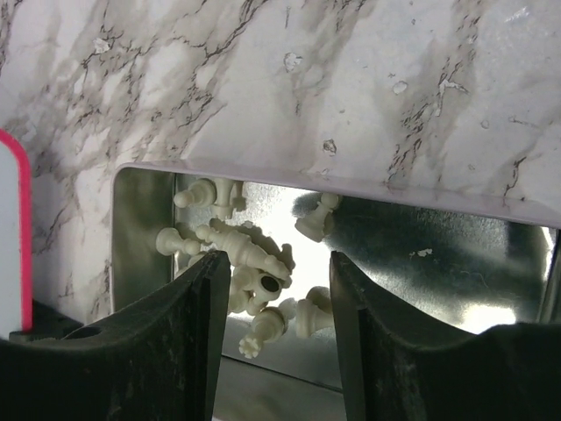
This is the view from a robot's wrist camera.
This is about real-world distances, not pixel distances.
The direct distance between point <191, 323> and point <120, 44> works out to 19.0 cm.
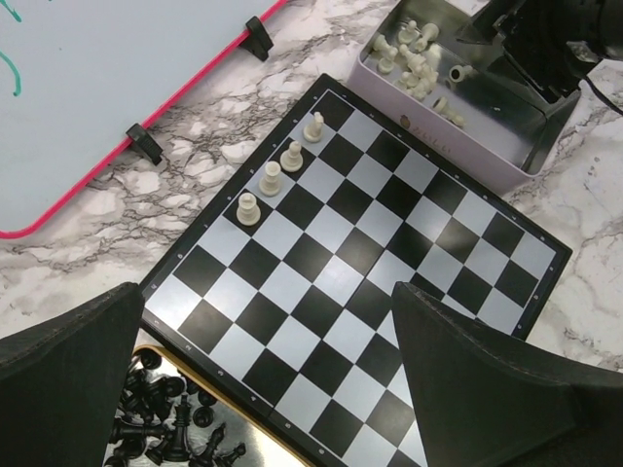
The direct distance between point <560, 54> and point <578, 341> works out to 24.9 cm.
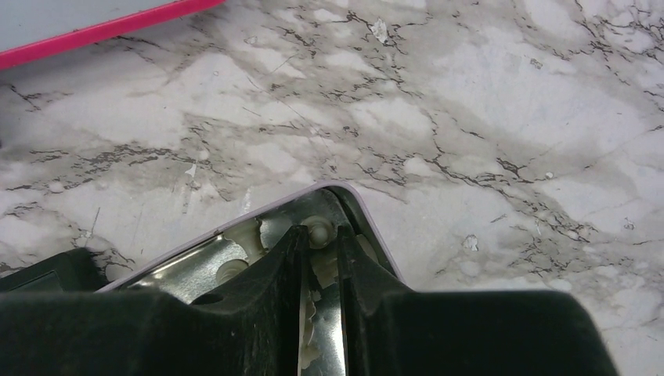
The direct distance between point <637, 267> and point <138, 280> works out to 26.7 cm.
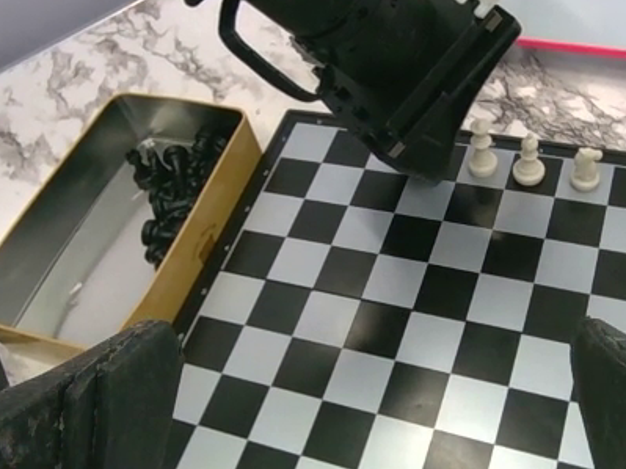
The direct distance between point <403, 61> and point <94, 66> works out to 38.4 cm.
